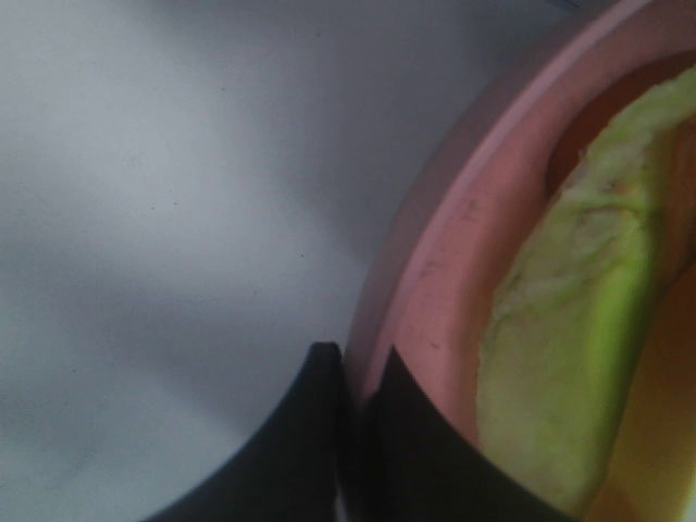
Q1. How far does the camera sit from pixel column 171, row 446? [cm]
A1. I'd say 26.7 cm.

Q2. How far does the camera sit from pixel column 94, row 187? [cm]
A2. I'd say 21.6 cm.

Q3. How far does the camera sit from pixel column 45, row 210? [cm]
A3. I'd say 21.1 cm.

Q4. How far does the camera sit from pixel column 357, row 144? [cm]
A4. I'd say 26.0 cm.

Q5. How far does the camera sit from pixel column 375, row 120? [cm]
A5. I'd say 26.0 cm.

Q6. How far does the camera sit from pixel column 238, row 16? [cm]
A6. I'd say 22.0 cm.

